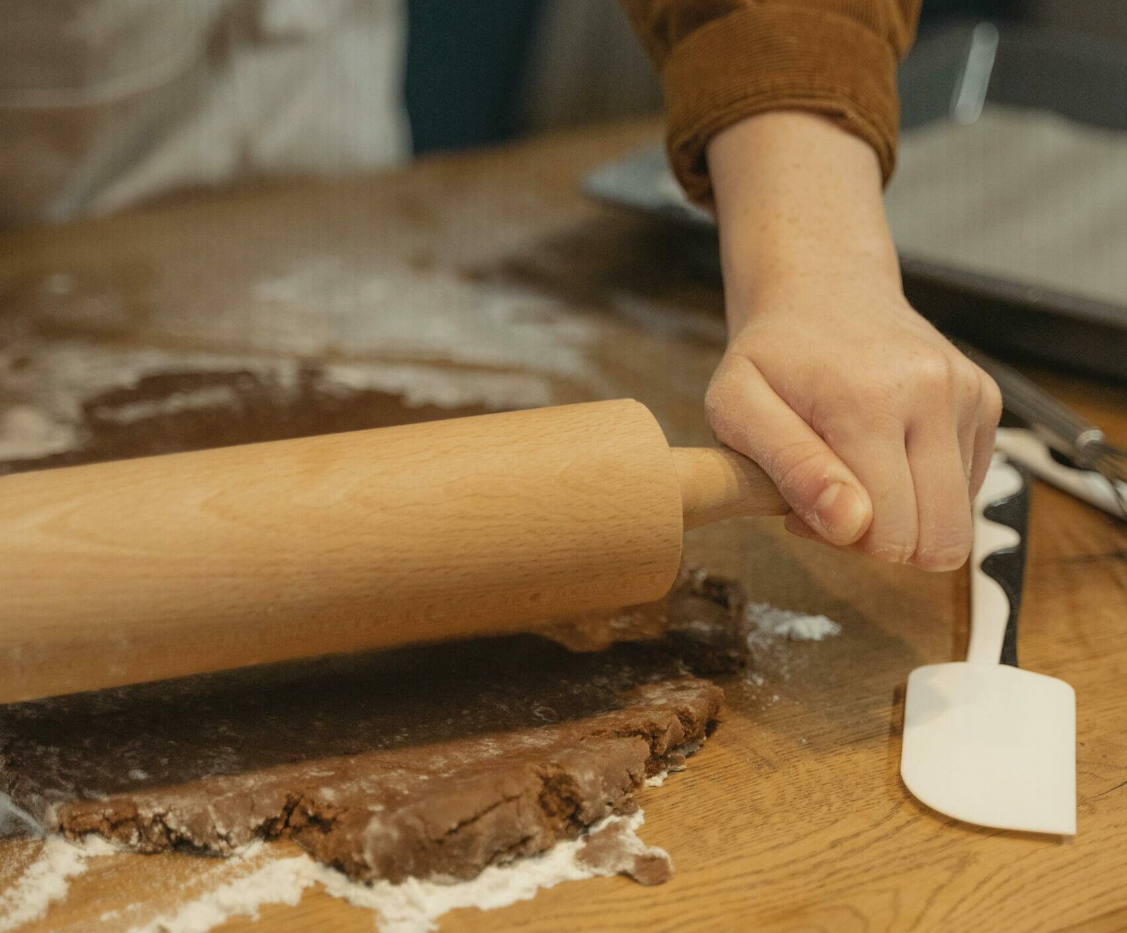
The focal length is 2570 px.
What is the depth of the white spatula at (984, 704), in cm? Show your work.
Endpoints: (994, 455), (991, 827)
Physical span ~ 10.6 cm
Span in the image = sqrt((994 - 991)**2 + (827 - 455)**2) = 372 px
Depth = focal length * physical span / span in the image = 2570 * 10.6 / 372 = 73.2 cm
